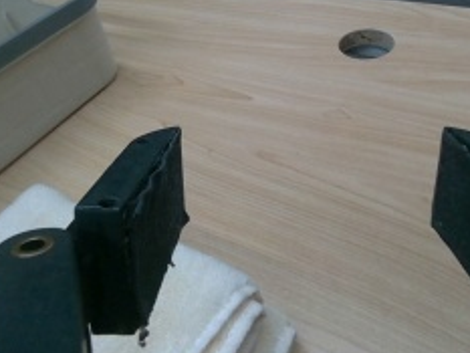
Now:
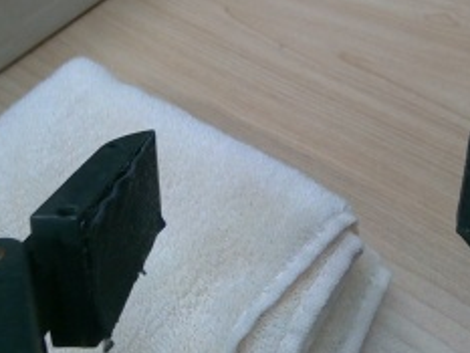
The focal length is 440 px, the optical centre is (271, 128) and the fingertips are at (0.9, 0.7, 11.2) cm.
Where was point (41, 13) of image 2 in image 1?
[3, 144]
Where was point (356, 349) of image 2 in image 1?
out of view
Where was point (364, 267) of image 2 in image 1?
[271, 328]
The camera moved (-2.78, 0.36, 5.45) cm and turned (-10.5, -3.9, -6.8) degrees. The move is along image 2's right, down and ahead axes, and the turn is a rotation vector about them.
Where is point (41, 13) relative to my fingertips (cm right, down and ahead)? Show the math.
Match in image 1: (3, 144)
Lens distortion: small, but the shift is too small to rely on once the turn is undone
Estimated depth ≈ 28.4 cm
Right of the camera ≈ -15.0 cm
Down from the camera ≈ -7.5 cm
From the fingertips = (right, down, depth) − fingertips = (-15.0, -7.5, 28.4) − (0.9, 0.7, 11.2) = (-15.9, -8.2, 17.2) cm
Would the fingertips close on that exact spot? no
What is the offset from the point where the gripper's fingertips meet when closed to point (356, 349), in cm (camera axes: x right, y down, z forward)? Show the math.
Match in image 1: out of view, so can't triangulate
Estimated depth ≈ 14.8 cm
Right of the camera = (x − centre x) × depth / focal length = (356 − 271) × 14.8 / 440 = 2.9 cm
Down from the camera = (y − centre y) × depth / focal length = (349 − 128) × 14.8 / 440 = 7.4 cm
From the fingertips = (right, down, depth) − fingertips = (2.9, 7.4, 14.8) − (0.9, 0.7, 11.2) = (2.0, 6.7, 3.6) cm
Would the fingertips close on that exact spot? no
